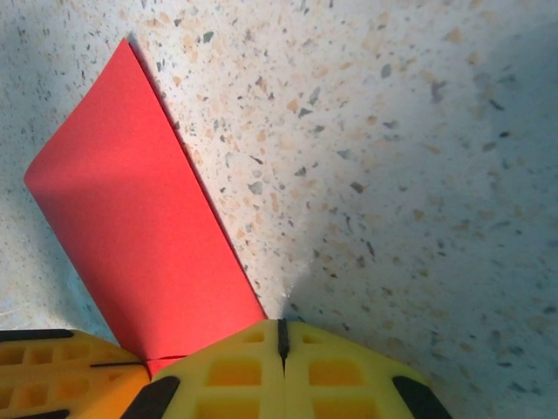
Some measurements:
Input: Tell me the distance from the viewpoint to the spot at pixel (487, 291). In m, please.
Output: Approximately 0.062 m.
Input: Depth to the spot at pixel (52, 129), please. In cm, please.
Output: 14.6 cm or so.
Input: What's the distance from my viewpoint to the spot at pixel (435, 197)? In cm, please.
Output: Approximately 6.3 cm.
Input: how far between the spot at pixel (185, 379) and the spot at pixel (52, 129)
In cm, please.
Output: I get 13.4 cm.
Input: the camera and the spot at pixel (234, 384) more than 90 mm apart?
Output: No
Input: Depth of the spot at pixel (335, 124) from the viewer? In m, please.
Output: Close to 0.071 m.
